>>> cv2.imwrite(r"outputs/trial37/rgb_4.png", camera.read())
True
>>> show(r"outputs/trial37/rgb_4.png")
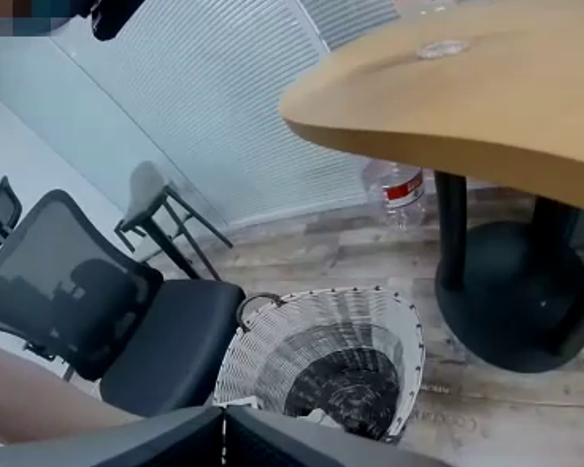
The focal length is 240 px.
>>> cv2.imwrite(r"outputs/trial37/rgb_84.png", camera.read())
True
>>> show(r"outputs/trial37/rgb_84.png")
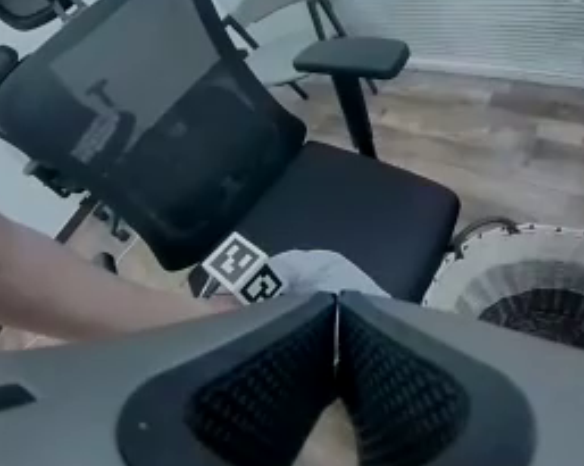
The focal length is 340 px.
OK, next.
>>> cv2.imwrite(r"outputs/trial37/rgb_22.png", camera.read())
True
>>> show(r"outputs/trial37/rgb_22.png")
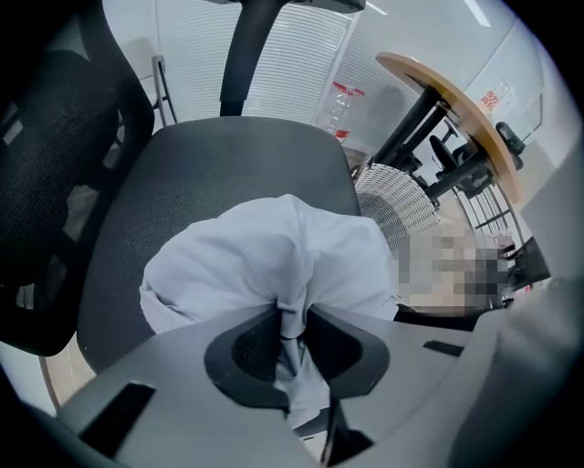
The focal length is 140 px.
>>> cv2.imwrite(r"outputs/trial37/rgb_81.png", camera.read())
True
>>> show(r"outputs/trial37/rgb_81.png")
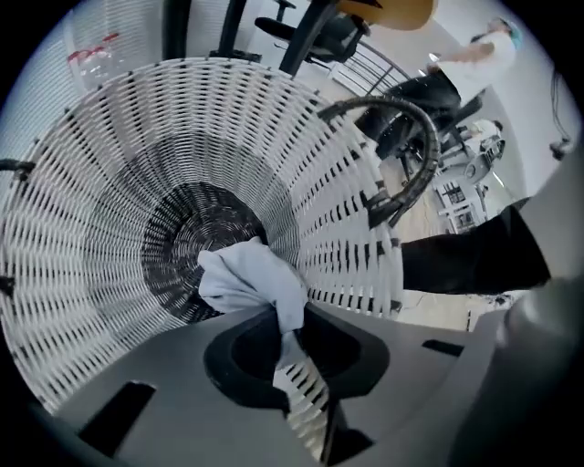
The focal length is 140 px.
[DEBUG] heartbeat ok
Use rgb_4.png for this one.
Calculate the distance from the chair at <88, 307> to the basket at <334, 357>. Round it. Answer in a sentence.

It's about 0.9 metres.

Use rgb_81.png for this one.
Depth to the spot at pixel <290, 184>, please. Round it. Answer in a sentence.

The depth is 0.2 metres.

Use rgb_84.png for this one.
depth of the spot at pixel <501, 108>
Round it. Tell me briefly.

Maybe 1.1 metres.

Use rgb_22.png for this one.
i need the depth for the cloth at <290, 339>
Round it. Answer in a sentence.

That's 0.1 metres.

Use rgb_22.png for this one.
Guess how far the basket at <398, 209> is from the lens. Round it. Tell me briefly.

Approximately 0.5 metres.

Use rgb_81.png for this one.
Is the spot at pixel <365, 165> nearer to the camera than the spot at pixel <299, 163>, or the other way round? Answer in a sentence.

It looks like the spot at pixel <365, 165> is nearer.

